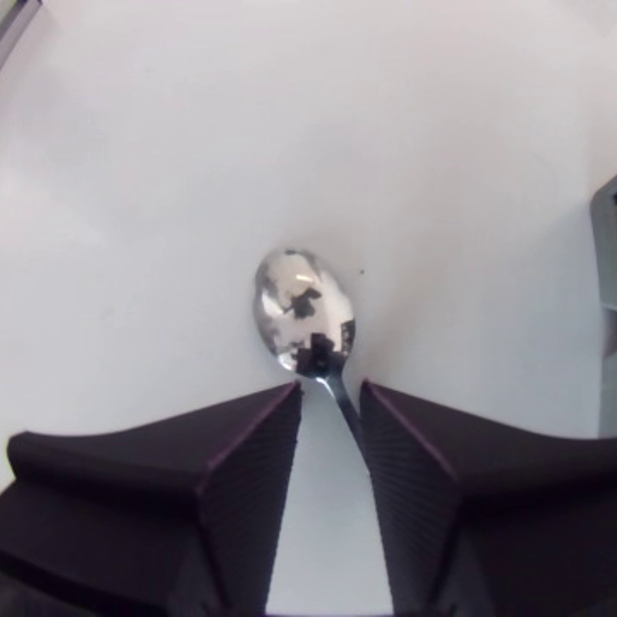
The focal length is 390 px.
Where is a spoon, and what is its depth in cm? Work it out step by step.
Position in the image: (304, 316)
Endpoints: (270, 349), (352, 345)
Size in the image = √((352 − 270)² + (349 − 345)²) = 82 px
True size ≈ 2.4 cm
Distance = focal length × true size / size in the image = 390 × 2.4 / 82 = 11.4 cm
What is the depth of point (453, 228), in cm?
12.6
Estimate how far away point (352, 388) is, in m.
0.116
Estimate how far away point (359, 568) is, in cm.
10.3
